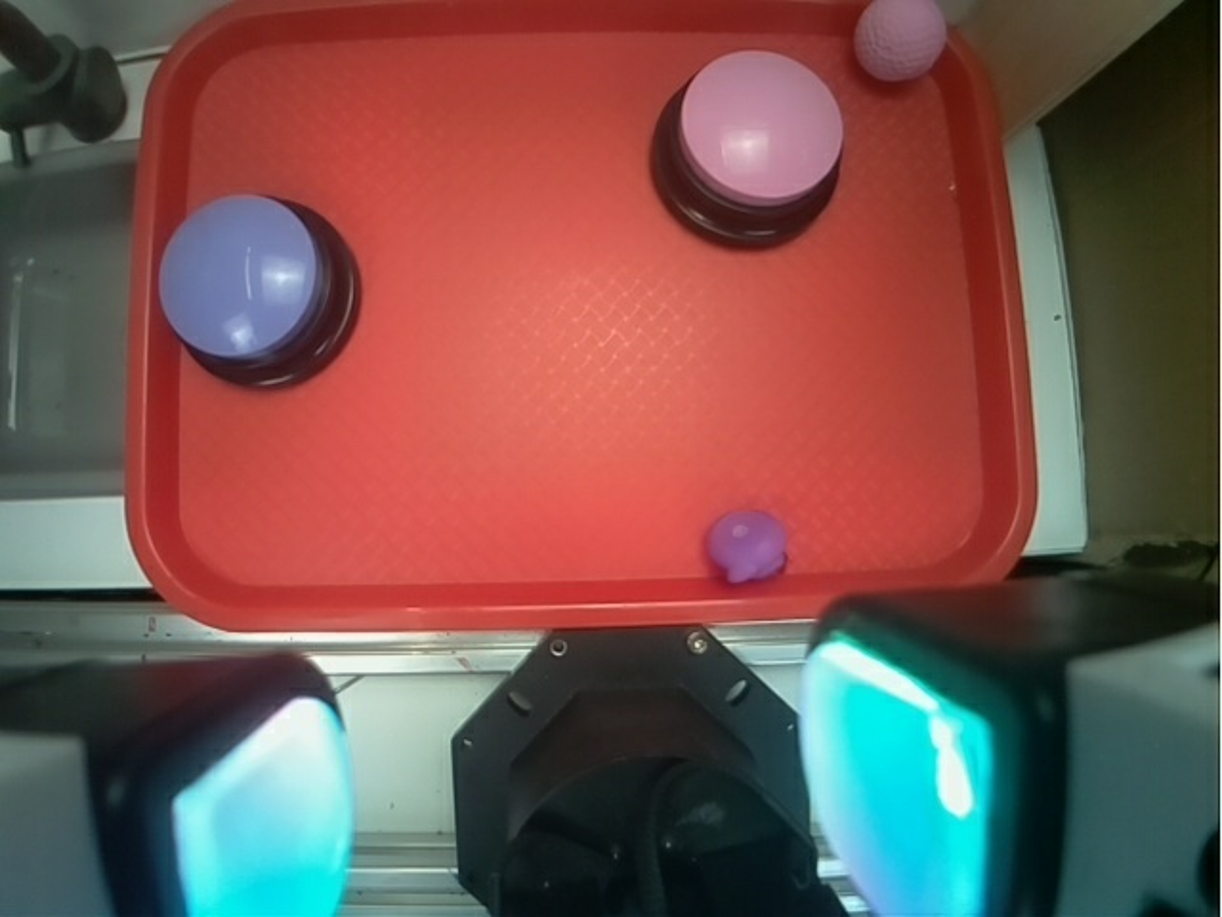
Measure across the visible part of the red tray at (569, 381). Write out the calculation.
Real span: about 41.0 cm
Edge pixels: (132, 315), (1020, 315)
Span in the image = 1020 - 132 = 888 px
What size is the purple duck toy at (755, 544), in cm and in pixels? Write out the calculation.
Real span: about 3.3 cm
Edge pixels: (710, 552), (785, 539)
Span in the image = sqrt((785 - 710)^2 + (552 - 539)^2) = 76 px
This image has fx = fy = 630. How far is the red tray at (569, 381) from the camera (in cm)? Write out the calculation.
Depth = focal length * real span / span in the image = 630 * 41.0 / 888 = 29.1 cm
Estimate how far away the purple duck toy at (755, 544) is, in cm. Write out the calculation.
Depth = focal length * real span / span in the image = 630 * 3.3 / 76 = 27.4 cm
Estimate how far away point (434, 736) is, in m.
0.286
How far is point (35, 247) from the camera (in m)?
0.298
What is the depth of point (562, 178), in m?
0.298
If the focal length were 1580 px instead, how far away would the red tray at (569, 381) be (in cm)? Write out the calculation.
Depth = focal length * real span / span in the image = 1580 * 41.0 / 888 = 73.0 cm
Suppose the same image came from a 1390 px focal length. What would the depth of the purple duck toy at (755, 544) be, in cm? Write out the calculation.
Depth = focal length * real span / span in the image = 1390 * 3.3 / 76 = 60.4 cm
